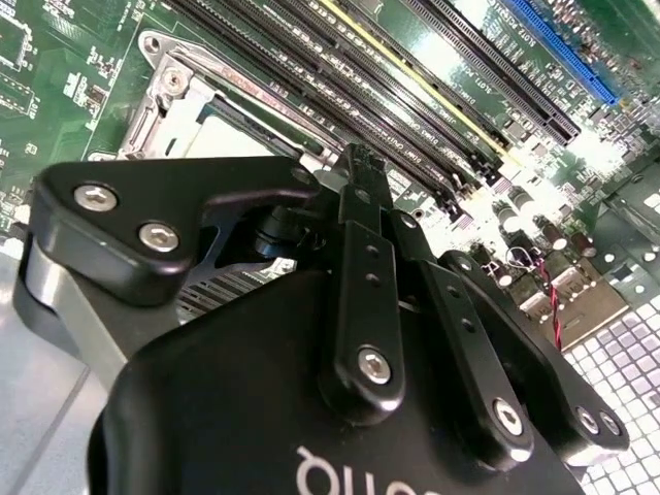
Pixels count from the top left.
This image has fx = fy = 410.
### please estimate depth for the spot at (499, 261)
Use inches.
Its depth is about 7.9 in.

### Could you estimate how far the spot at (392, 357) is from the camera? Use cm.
Depth: 7.3 cm.

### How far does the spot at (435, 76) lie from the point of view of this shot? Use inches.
It's roughly 6.1 in from the lens.

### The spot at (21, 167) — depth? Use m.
It's about 0.175 m away.

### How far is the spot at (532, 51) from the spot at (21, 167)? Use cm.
Around 21.4 cm, point to point.

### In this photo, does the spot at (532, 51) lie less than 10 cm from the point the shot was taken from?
no

